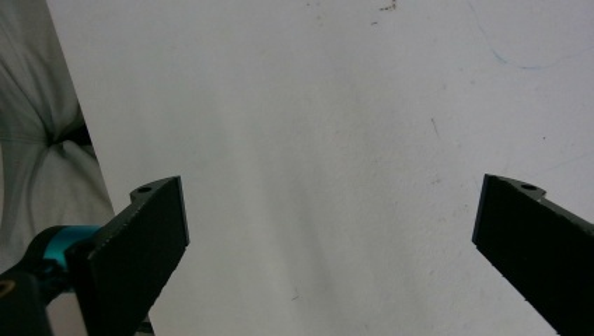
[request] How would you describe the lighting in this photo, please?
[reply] Rather dim and soft
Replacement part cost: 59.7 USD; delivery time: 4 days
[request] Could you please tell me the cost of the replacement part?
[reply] The replacement part costs 59.7 USD.
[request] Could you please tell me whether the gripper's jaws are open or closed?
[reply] The gripper's jaws are wide open.
[request] What's the z-distance of the spot at pixel (x=175, y=119) from the camera? Spell it out.
[reply] twenty-two centimetres
[request] Tell me how far into the scene the bare white tabletop at (x=315, y=105) sits, measured from the camera. Spell it out.
[reply] twenty-two centimetres
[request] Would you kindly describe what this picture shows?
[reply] Two black gripper jaws are held apart over a scuffed, pale, flat surface, with some creased grey fabric visible at the left.
[request] Give me the depth of the spot at pixel (x=521, y=52). Spell it out.
[reply] twenty-three centimetres
